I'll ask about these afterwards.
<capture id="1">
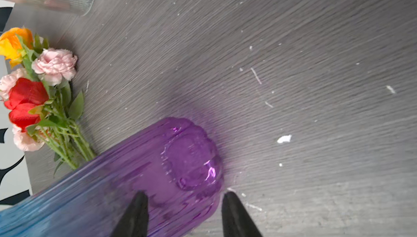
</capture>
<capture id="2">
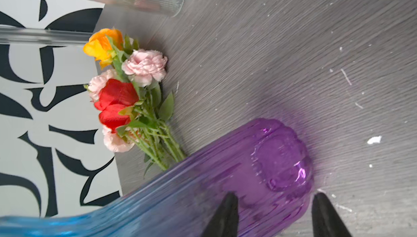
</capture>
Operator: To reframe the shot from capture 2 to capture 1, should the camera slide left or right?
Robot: right
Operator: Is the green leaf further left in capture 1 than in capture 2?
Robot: yes
